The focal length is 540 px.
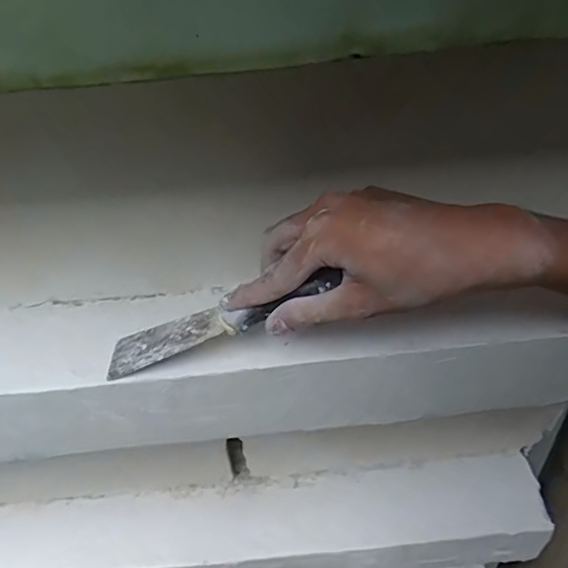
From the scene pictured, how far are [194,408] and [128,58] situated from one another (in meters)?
0.246

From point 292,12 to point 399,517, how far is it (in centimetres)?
51.0

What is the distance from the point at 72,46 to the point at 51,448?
30.5 cm

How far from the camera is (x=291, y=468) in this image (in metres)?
0.601

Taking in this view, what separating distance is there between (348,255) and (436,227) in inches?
1.93

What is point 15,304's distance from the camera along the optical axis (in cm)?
42.0

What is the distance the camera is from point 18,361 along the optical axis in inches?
15.00

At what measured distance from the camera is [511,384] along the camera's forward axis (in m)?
0.392

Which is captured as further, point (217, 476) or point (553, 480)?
point (553, 480)

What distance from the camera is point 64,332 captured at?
0.402 meters

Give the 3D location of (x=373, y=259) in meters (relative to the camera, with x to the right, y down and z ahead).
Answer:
(0.048, -0.013, 0.283)

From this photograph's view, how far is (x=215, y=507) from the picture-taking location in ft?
1.921

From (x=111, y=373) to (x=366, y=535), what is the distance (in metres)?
0.339

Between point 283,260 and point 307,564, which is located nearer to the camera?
point 283,260

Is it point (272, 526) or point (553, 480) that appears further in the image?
point (553, 480)

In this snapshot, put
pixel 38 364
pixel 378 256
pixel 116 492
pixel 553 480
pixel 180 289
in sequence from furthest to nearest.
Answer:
pixel 553 480 → pixel 116 492 → pixel 180 289 → pixel 38 364 → pixel 378 256

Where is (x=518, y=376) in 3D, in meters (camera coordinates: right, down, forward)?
(0.169, 0.066, 0.386)

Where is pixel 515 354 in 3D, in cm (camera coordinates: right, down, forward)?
(15.9, 4.9, 36.8)

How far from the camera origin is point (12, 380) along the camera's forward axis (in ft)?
1.206

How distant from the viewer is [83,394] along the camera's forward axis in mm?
362

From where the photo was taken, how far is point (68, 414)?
1.230 feet

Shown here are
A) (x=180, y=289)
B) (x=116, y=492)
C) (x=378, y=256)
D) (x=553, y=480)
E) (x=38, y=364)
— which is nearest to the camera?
(x=378, y=256)

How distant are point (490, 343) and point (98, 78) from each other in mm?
283
